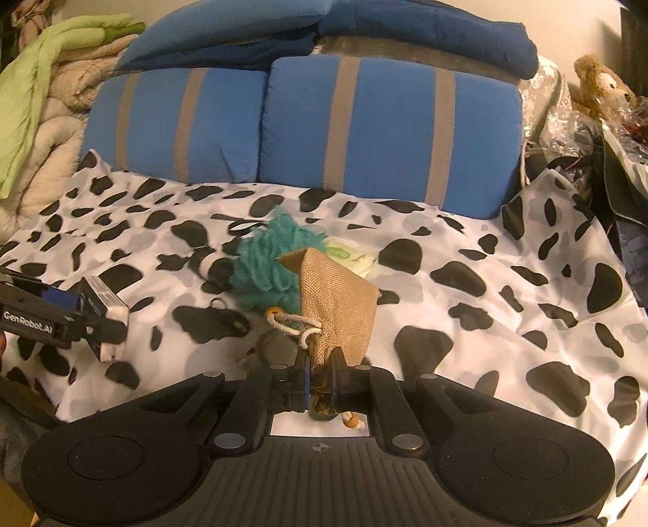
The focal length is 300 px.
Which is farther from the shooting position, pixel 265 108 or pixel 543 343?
pixel 265 108

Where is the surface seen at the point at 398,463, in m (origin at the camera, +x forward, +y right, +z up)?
(0.050, 0.015, -0.035)

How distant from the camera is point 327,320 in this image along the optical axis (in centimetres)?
14.2

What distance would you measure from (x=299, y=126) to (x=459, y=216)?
394 mm

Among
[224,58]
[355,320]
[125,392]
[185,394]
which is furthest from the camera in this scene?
[224,58]

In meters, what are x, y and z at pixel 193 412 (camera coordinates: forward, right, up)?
(0.065, -0.031, -0.032)

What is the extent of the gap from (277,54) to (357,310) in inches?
27.63

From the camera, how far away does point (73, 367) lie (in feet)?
0.899

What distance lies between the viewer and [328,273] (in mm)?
150

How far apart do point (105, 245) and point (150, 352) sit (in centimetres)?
31.3

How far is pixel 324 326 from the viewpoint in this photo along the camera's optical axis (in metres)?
0.140

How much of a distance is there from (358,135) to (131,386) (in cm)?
59.1

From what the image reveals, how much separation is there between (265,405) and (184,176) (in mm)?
770

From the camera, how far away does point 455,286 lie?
413 mm

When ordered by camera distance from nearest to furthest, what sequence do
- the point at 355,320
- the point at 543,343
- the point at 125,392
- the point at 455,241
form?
1. the point at 355,320
2. the point at 125,392
3. the point at 543,343
4. the point at 455,241

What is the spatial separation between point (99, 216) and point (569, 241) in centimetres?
100.4

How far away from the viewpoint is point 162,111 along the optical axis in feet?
2.010

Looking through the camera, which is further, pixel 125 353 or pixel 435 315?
pixel 435 315

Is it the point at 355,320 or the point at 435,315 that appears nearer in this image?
the point at 355,320

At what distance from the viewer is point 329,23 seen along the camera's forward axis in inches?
20.63

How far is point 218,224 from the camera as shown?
20.65 inches

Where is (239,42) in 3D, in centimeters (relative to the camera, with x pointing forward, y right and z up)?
(57.1, -20.2, 60.3)

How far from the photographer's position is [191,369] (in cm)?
30.3
